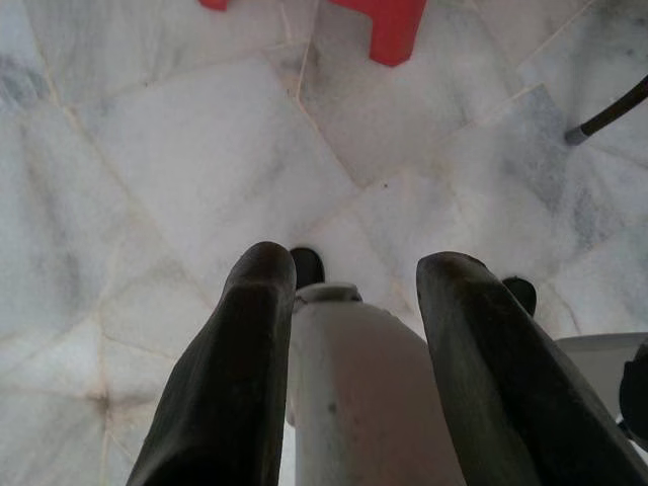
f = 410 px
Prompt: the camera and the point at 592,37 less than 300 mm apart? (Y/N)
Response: N

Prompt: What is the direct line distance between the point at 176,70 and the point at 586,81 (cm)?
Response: Straight line: 63.3 cm.

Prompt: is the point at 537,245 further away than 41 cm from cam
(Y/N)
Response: Y

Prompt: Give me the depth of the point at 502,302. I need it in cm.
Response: The depth is 7.1 cm.

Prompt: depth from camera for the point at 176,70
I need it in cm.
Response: The point at 176,70 sits about 61.8 cm away.

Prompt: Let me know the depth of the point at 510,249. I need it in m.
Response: Looks like 0.649 m.

